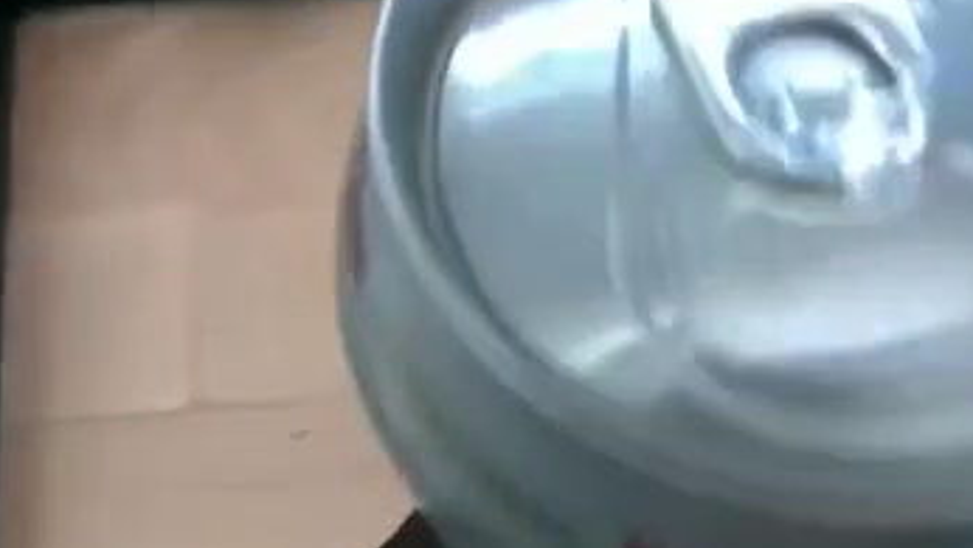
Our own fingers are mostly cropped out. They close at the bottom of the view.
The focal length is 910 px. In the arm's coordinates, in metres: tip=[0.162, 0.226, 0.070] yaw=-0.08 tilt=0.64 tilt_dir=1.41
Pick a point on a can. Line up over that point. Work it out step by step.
Can: pixel (814, 214)
Going straight down, the gripper lands at: (651, 542)
Error right in the image ≈ 0.009 m
Error up in the image ≈ 0.023 m
Image right, in the arm's axes = (cos(yaw), sin(yaw)) = (cos(-0.08), sin(-0.08)) = (0.997, -0.080)
Image up, in the arm's axes = (-sin(yaw), cos(yaw)) = (0.080, 0.997)
Move = error right × image right + error up × image up = 0.009 × (0.997, -0.080) + 0.023 × (0.080, 0.997) = (0.011, 0.022) m
Target = tip + move = (0.162, 0.226) + (0.011, 0.022) = (0.173, 0.248) m
Length of the move = √(0.011² + 0.022²) = 0.025 m
Lined up before the move (within 0.02 m)? 0.025 ≥ 0.02, so no
